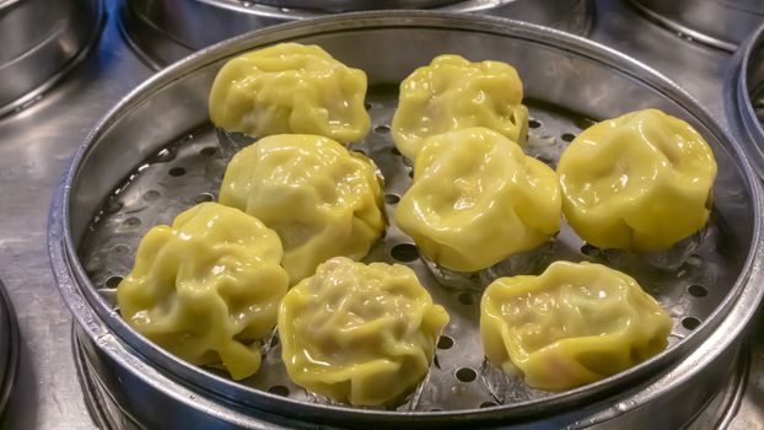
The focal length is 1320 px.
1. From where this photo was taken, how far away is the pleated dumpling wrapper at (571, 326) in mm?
363 mm.
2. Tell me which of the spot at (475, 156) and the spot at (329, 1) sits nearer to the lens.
The spot at (475, 156).
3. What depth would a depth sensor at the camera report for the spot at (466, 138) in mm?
404 mm.
